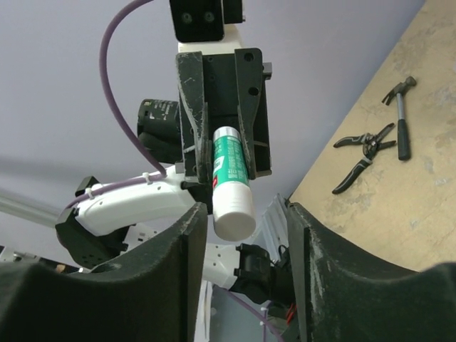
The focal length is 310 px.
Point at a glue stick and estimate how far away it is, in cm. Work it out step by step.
Position in the image: (231, 196)
Endpoints: (212, 184), (248, 182)
Apparent size = sqrt((248 - 212)^2 + (184 - 182)^2) = 36 px
Real size: about 1.8 cm
Depth = focal length * real size / apparent size = 310 * 1.8 / 36 = 15.5 cm
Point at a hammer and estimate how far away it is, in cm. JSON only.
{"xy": [401, 88], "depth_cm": 56.6}
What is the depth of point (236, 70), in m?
0.248
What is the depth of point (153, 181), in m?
0.403
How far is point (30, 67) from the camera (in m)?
0.625
